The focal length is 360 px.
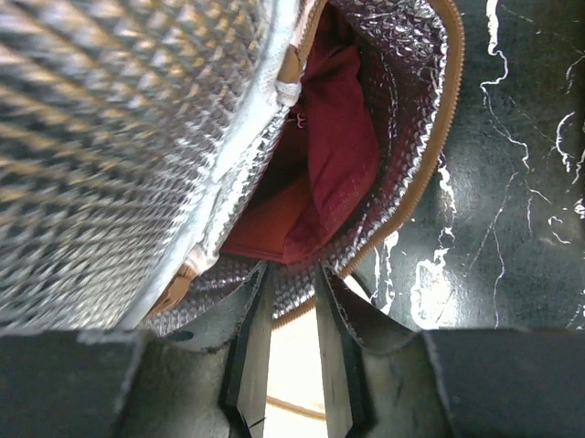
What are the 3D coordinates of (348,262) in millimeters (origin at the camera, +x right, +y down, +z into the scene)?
(25, 19, 172)

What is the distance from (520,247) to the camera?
27.0cm

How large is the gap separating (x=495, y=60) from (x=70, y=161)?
277 mm

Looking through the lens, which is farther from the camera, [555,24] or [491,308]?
[491,308]

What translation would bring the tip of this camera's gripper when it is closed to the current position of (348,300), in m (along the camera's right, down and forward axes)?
(0.016, 0.002, -0.050)

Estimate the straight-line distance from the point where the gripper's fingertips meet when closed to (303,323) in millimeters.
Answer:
195

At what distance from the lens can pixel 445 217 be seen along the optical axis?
11.16 inches

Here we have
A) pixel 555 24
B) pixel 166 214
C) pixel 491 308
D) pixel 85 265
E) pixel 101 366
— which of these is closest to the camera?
pixel 101 366

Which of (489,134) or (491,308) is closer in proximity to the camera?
(489,134)

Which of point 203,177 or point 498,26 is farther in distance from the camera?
point 498,26

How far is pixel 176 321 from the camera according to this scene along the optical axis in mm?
184

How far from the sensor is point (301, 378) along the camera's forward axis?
0.34m

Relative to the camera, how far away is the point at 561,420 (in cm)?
2.9

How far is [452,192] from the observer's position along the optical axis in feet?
0.91

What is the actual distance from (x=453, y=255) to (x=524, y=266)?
5.1 centimetres

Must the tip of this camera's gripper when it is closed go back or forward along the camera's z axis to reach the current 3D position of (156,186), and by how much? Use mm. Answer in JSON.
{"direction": "back", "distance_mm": 37}

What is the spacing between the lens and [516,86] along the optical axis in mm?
250

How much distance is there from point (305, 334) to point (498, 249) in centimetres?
17.9

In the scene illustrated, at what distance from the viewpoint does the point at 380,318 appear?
8.6 centimetres

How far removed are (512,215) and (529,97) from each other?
0.09 meters

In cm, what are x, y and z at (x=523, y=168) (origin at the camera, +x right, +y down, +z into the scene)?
(16.6, -4.0, 25.9)

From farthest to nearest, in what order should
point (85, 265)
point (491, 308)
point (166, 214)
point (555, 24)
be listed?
point (491, 308), point (555, 24), point (166, 214), point (85, 265)

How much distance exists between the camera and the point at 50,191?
0.259 feet

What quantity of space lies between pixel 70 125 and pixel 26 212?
0.02 m

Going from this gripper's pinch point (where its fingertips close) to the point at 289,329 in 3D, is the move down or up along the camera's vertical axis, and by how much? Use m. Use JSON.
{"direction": "down", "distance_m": 0.081}

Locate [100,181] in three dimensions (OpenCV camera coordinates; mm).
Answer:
(-50, -11, 91)

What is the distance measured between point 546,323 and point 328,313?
25.7 cm
